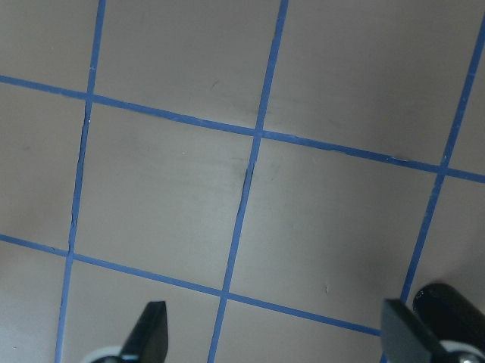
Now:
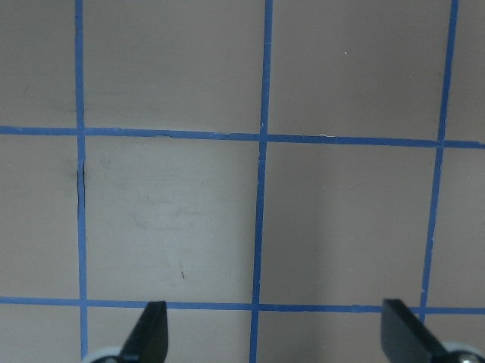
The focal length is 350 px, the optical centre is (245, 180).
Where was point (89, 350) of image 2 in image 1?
[219, 341]
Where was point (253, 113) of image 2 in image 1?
[437, 144]
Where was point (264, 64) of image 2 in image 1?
[462, 96]
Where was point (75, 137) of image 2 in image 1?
[251, 137]
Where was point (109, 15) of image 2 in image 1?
[312, 22]
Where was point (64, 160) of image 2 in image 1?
[236, 158]
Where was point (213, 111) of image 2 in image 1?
[395, 135]
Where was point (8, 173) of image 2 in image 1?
[181, 161]
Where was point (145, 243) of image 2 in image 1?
[296, 252]
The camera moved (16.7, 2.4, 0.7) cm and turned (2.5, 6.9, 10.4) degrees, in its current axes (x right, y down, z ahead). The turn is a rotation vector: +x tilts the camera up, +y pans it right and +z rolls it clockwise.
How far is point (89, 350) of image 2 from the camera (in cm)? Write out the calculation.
Match in image 1: (219, 341)
Lens distortion: small
With the camera's turn undone = (219, 341) rotated by (-2.5, -6.9, -10.4) degrees = (207, 368)
Parallax in x = 207 - 89 = 118 px
Pixels from centre = 207 - 245 = -38 px
Depth = (focal length · move right - pixels from centre · move ahead) / parallax = (350 · 16.7 - (-38) · 0.7) / 118 = (5845 - (-26.6)) / 118 = 5871.6 / 118 = 49.8 cm
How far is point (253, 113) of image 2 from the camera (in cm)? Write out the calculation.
Match in image 1: (437, 144)
Lens distortion: small
With the camera's turn undone = (437, 144) rotated by (-2.5, -6.9, -10.4) degrees = (377, 133)
Parallax in x = 377 - 253 = 124 px
Pixels from centre = 377 - 245 = 132 px
Depth = (focal length · move right - pixels from centre · move ahead) / parallax = (350 · 16.7 - 132 · 0.7) / 124 = (5845 - 92.4) / 124 = 5752.6 / 124 = 46.4 cm
